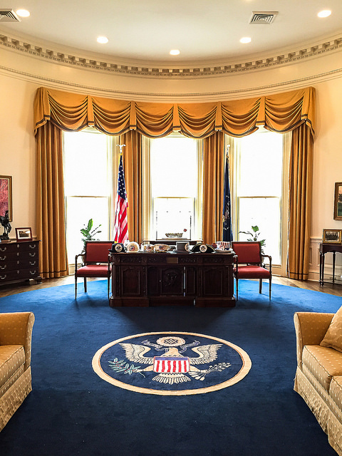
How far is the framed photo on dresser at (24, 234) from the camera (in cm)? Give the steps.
Endpoints: (15, 233), (32, 233)
True size ~ 30.5 cm
Size in pixels = 32 - 15 = 17 px
Focal length ~ 370 px
Depth = focal length * true size / size in pixels = 370 * 30.5 / 17 = 663.8 cm
